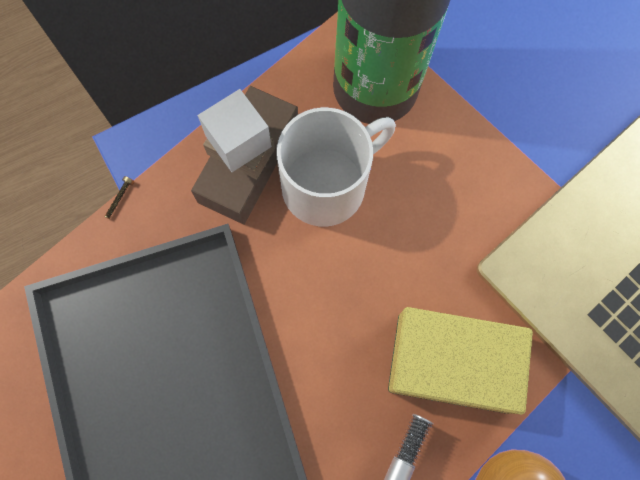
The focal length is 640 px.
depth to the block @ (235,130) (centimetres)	52
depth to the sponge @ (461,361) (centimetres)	54
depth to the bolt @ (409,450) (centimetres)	53
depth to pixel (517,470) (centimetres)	50
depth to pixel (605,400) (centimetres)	56
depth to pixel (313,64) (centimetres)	66
